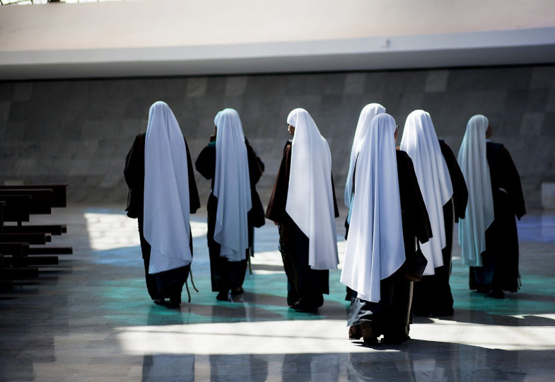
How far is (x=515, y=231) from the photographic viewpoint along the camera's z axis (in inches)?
501

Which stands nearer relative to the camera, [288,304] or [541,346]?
[541,346]

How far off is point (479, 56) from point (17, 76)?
12.6 meters

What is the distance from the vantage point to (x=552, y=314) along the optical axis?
35.9ft

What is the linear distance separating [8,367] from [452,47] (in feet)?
63.6

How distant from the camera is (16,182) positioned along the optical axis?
1423 inches

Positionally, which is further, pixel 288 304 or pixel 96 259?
pixel 96 259

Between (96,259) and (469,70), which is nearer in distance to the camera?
(96,259)

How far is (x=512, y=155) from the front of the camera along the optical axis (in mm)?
31828

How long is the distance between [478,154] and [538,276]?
2264 millimetres

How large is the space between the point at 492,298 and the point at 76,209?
19970 millimetres

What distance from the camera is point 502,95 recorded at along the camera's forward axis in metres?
31.7

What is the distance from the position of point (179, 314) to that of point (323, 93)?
893 inches

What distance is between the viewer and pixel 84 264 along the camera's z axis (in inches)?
647

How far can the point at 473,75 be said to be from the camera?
3200cm

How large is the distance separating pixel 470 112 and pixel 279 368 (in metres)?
24.5

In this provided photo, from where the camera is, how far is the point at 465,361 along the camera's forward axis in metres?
8.41

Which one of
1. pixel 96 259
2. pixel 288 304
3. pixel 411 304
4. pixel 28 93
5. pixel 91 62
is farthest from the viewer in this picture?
pixel 28 93

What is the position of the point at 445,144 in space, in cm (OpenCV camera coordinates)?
(141, -39, 1151)

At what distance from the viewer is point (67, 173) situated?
36.0 meters

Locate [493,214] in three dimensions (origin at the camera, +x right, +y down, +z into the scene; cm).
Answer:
(198, 22, 1264)

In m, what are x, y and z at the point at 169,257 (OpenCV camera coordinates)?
(-0.93, 0.57, 11.84)

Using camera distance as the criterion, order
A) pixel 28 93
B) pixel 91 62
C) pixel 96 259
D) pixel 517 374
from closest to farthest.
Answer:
pixel 517 374
pixel 96 259
pixel 91 62
pixel 28 93
